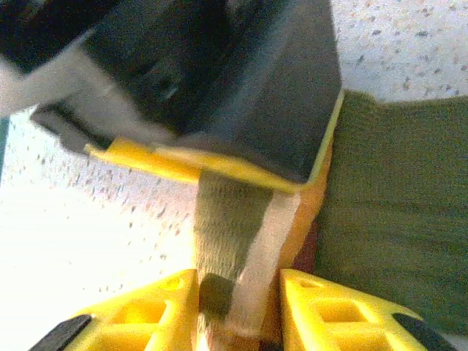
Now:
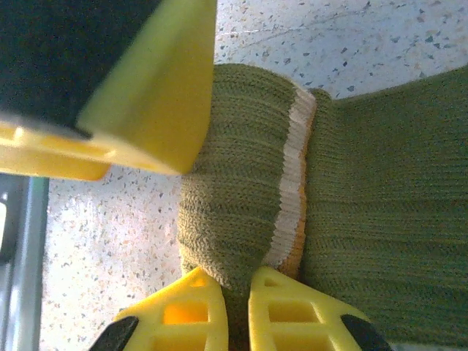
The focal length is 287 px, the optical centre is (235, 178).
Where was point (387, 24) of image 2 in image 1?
[376, 83]
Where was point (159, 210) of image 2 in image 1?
[130, 225]
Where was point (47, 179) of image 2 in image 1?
[0, 166]
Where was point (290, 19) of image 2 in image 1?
hidden
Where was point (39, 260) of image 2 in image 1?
out of view
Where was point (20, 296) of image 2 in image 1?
out of view
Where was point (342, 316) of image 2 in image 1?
on the gripper
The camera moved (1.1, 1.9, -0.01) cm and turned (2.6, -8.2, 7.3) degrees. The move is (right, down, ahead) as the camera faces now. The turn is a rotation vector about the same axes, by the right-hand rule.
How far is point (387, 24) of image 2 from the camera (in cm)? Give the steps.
Same point in image 1: (376, 83)
Lens distortion: small
Without the rotation = (376, 83) rotated by (-2.6, 8.2, -7.3) degrees = (414, 69)
Parallax in y = 69 − 24 = 45 px
Pixels from centre = 69 − 178 = -109 px
Depth = (focal length × move down − pixels from centre × move ahead) / parallax = (287 × 1.9 − (-109) × (-0.01)) / 45 = (545.3 − 1.09) / 45 = 544.21 / 45 = 12.1 cm
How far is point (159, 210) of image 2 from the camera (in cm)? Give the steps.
Same point in image 1: (130, 225)
Lens distortion: small
Without the rotation = (130, 225) rotated by (-2.6, 8.2, -7.3) degrees = (181, 246)
Parallax in y = 246 − 210 = 36 px
Pixels from centre = 246 − 178 = 68 px
Depth = (focal length × move down − pixels from centre × move ahead) / parallax = (287 × 1.9 − 68 × (-0.01)) / 36 = (545.3 − (-0.68)) / 36 = 545.98 / 36 = 15.2 cm
